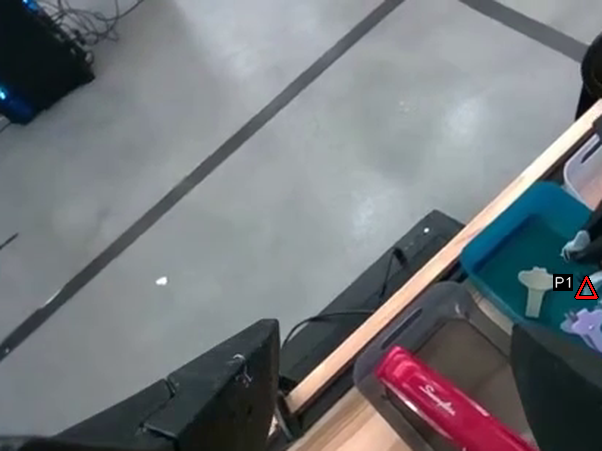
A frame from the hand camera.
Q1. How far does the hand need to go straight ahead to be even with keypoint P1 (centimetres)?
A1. about 35.0cm

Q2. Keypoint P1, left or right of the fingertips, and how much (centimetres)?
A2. right: 22.5cm

